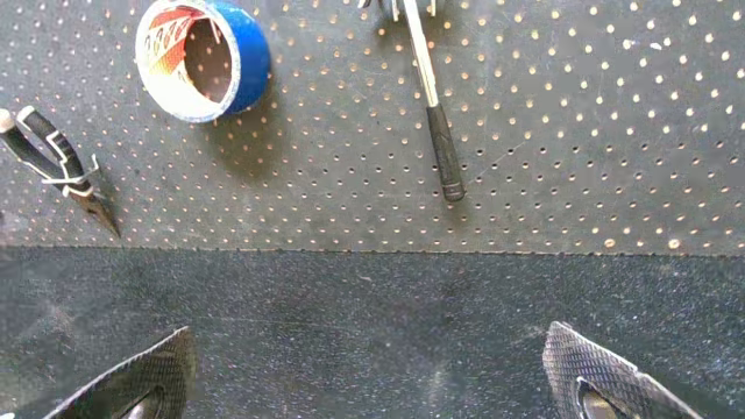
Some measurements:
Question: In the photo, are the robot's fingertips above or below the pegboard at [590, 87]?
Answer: Below.

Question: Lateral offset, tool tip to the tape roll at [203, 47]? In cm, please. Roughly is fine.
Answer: Left 15 centimetres.

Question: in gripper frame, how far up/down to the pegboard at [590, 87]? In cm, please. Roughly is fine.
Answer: Up 2 centimetres.

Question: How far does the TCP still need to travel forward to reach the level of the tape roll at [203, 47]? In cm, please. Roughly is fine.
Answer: 28 centimetres.

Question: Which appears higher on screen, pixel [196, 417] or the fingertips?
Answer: The fingertips.

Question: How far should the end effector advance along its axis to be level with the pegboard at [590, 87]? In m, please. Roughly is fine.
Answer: 0.23 metres.

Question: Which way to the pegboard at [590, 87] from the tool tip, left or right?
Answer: Right.

